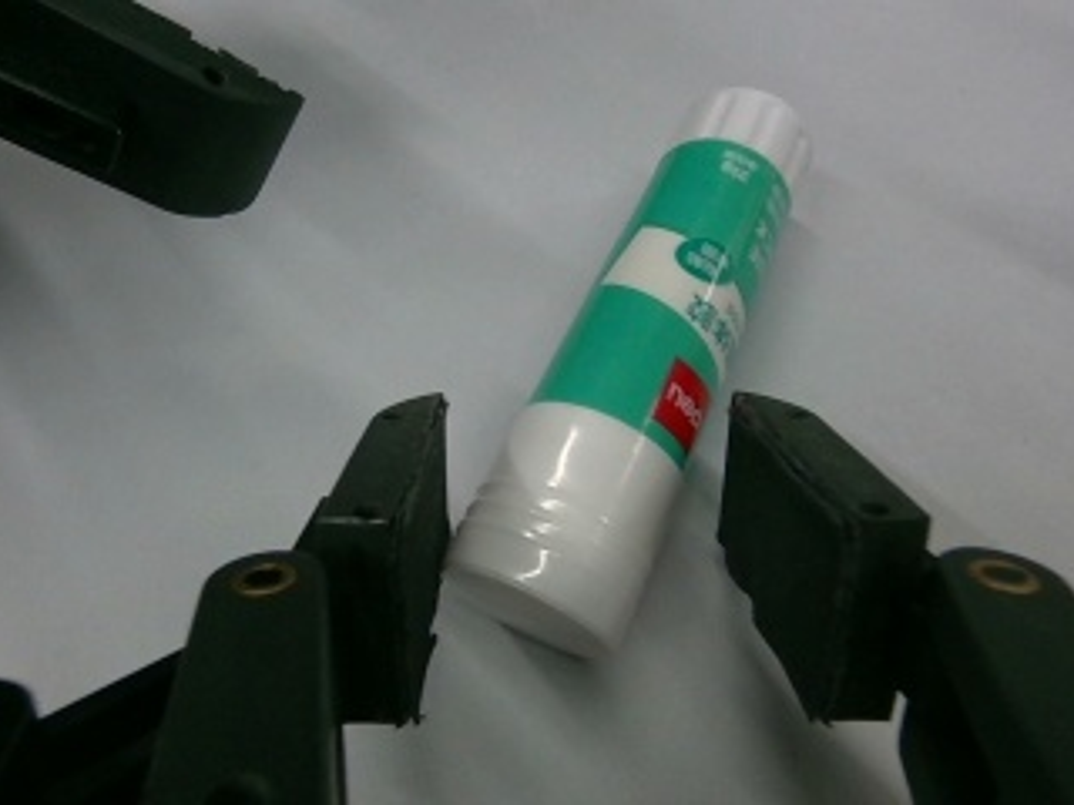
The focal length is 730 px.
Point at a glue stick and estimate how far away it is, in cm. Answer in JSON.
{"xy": [565, 524], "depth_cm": 9.1}
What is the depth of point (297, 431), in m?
0.131
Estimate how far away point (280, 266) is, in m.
0.154
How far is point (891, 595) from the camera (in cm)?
6.6
